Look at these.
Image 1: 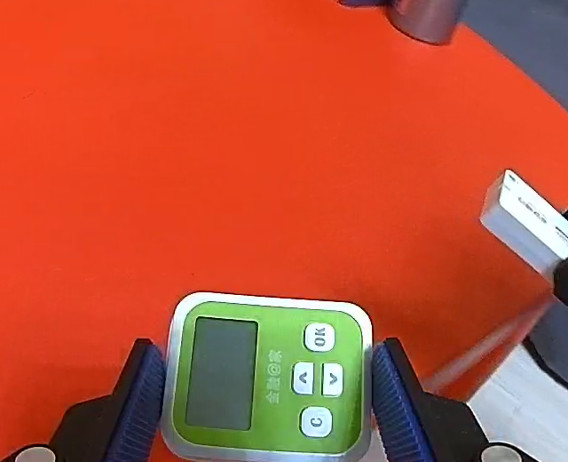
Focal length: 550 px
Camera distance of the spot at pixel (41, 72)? 13.6 inches
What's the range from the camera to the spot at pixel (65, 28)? 15.2 inches
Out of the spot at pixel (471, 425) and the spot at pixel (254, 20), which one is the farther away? the spot at pixel (254, 20)
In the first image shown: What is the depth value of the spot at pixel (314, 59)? 16.4 inches
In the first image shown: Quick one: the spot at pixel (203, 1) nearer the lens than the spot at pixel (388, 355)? no
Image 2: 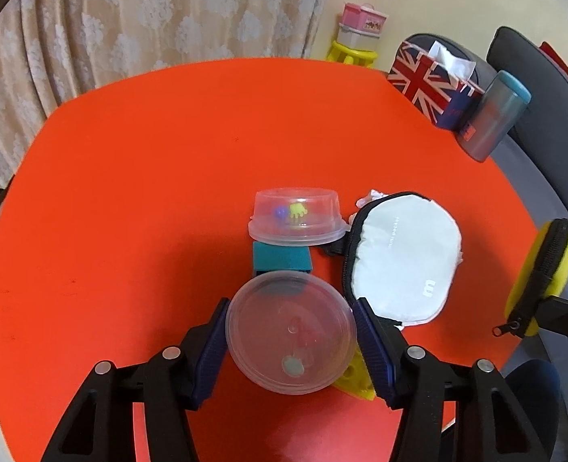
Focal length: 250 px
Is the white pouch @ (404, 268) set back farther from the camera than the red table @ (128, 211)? no
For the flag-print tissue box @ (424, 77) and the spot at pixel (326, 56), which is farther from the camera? the spot at pixel (326, 56)
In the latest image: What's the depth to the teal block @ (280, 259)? 5.2 inches
